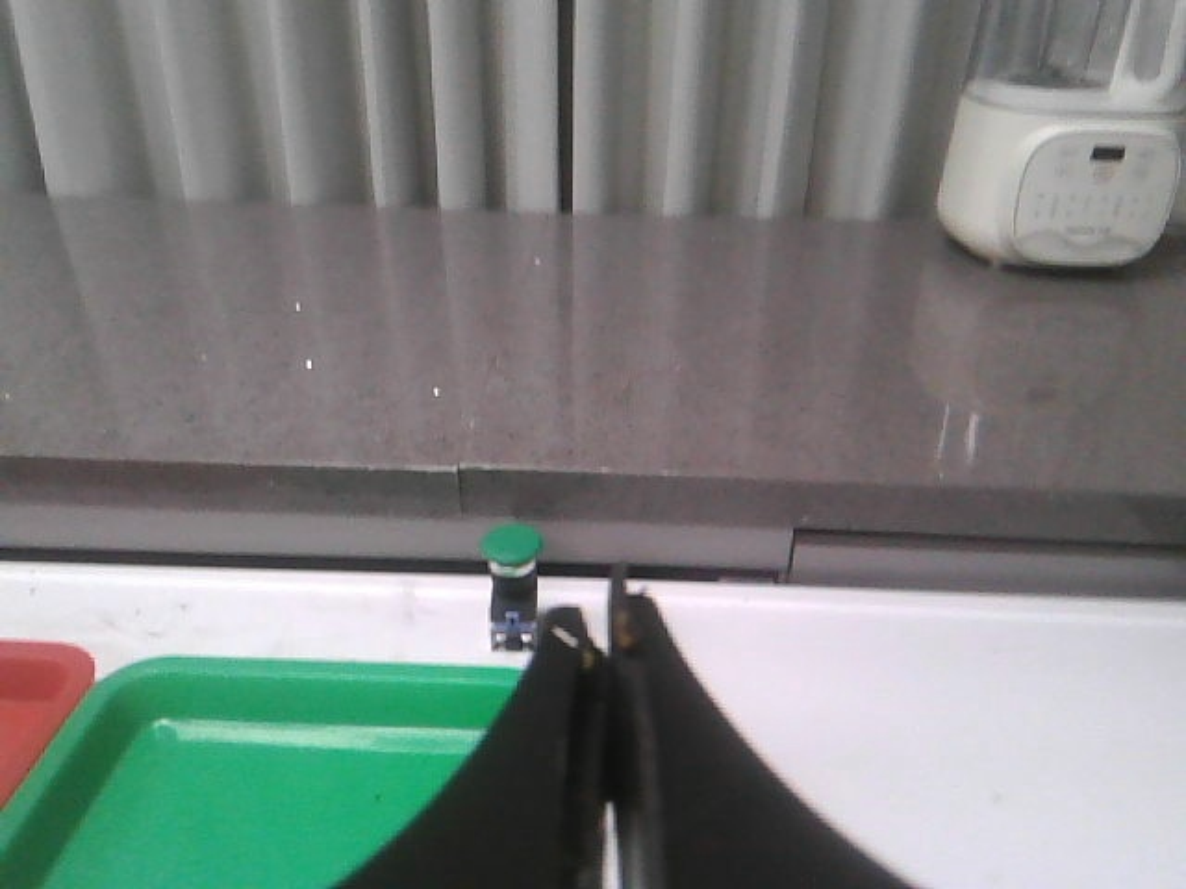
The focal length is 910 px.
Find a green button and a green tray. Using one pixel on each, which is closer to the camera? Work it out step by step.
Green button: pixel (512, 545), depth ≈ 56.1 cm
Green tray: pixel (212, 773), depth ≈ 49.5 cm
Comparison: 49.5 < 56.1
Answer: green tray
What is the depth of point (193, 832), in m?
0.46
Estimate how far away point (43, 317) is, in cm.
81.0
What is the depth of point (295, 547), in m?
0.65
